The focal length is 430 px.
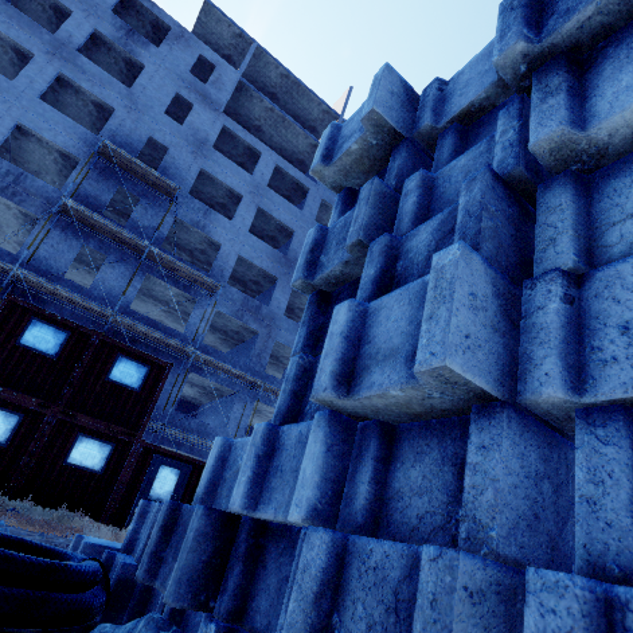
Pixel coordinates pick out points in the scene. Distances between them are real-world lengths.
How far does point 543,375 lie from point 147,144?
100 ft

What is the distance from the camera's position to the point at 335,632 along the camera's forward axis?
1.06 metres

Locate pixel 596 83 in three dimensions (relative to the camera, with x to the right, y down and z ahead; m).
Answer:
(0.83, -0.68, 1.30)

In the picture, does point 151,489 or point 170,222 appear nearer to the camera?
point 151,489

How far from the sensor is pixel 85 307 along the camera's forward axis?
20487 mm

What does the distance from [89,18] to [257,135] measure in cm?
1220

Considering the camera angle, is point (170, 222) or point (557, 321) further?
point (170, 222)

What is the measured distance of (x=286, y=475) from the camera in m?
1.60

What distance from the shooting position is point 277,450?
175cm

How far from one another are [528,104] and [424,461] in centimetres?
129

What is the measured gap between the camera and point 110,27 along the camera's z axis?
87.8 feet

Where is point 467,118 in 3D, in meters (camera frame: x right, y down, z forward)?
(0.71, -0.92, 2.09)

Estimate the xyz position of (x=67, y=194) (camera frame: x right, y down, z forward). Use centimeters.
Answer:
(-1219, -590, 2246)

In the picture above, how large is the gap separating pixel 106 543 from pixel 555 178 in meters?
3.90

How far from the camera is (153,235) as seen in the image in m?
22.4

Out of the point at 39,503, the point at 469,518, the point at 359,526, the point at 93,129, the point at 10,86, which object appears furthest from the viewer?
the point at 93,129

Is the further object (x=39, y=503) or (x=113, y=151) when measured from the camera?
(x=113, y=151)

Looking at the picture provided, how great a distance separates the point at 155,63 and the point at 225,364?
18.9 m

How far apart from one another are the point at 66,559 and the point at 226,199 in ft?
95.7

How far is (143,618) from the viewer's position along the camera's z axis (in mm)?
1893

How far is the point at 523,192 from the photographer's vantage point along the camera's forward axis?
1437mm

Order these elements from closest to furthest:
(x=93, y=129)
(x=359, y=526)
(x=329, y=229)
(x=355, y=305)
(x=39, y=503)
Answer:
1. (x=359, y=526)
2. (x=355, y=305)
3. (x=329, y=229)
4. (x=39, y=503)
5. (x=93, y=129)

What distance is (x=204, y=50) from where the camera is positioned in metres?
30.2
